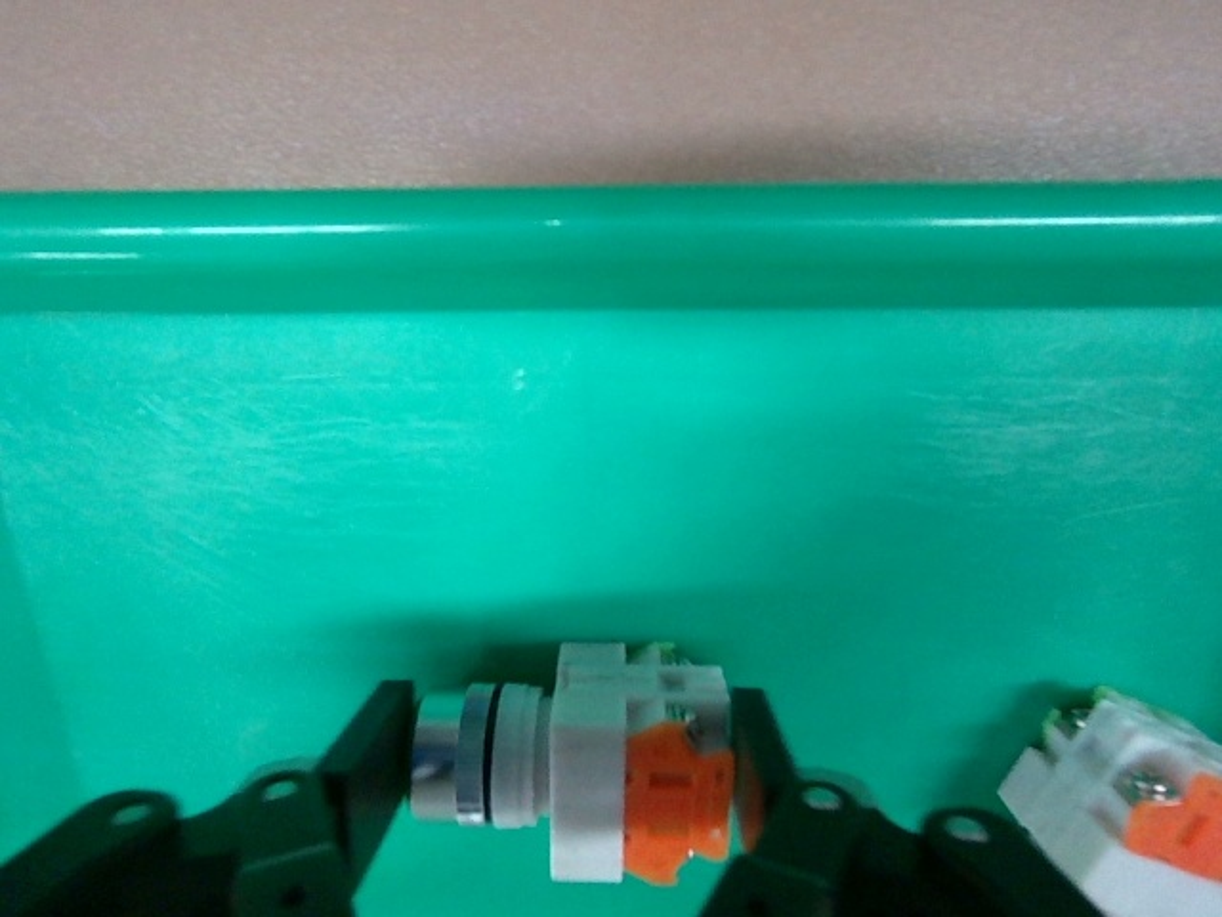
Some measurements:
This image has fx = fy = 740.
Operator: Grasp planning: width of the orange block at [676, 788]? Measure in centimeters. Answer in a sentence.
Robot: A gripper closing on the orange block at [676, 788] needs an opening of about 1.9 centimeters.
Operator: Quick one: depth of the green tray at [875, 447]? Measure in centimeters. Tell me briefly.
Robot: The green tray at [875, 447] sits 14.9 centimeters from the camera.
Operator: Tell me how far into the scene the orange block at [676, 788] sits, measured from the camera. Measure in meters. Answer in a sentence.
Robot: From the viewpoint of this photo, the orange block at [676, 788] is 0.135 meters away.
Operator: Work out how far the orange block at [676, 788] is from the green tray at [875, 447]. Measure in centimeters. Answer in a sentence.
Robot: A straight line from the orange block at [676, 788] to the green tray at [875, 447] would be 7.6 centimeters long.
